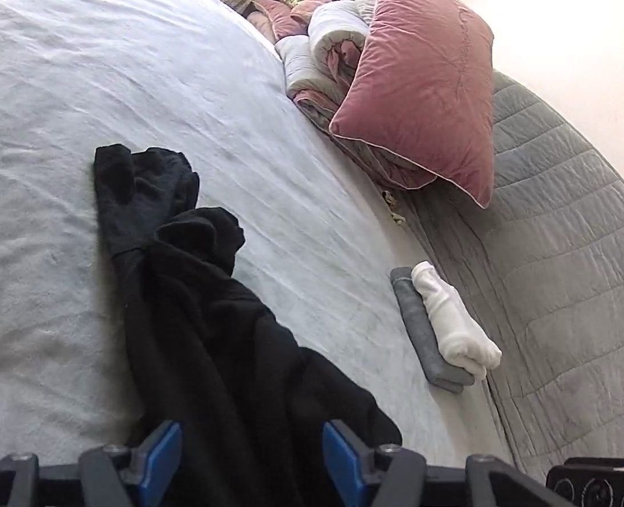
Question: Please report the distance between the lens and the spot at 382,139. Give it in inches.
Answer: Its depth is about 36.6 inches.

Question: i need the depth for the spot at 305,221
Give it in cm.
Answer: The spot at 305,221 sits about 54.7 centimetres away.

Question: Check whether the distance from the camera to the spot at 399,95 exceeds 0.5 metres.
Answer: yes

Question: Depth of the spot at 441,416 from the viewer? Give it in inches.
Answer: I'd say 22.3 inches.

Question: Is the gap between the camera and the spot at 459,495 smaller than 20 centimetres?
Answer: yes

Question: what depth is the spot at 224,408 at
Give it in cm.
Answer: About 17.6 centimetres from the camera.

